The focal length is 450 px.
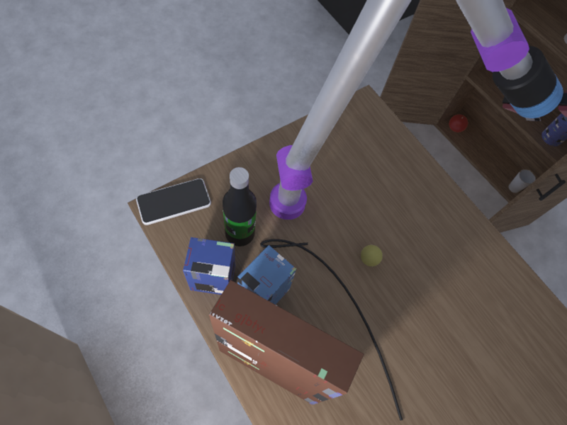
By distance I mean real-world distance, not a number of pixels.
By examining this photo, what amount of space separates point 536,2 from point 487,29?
109.5 cm

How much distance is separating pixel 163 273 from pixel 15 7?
1470 mm

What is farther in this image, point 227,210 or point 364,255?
point 364,255

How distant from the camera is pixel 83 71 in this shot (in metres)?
1.93

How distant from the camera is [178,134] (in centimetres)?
182.8

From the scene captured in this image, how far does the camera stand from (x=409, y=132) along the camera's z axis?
1063mm

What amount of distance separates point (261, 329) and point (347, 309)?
0.35 metres

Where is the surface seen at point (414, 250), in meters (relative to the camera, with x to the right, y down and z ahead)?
(0.271, 0.078, 0.933)

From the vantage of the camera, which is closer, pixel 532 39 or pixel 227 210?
pixel 227 210

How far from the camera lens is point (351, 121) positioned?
106.2 centimetres

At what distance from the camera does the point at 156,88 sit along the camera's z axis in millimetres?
1918

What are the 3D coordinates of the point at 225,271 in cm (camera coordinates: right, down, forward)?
(-9.8, 9.9, 75.5)

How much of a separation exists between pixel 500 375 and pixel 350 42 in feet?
2.19

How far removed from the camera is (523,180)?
1803 millimetres

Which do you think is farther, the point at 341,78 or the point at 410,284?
the point at 410,284

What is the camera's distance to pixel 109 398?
1.40m

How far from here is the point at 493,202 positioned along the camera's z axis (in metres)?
1.81
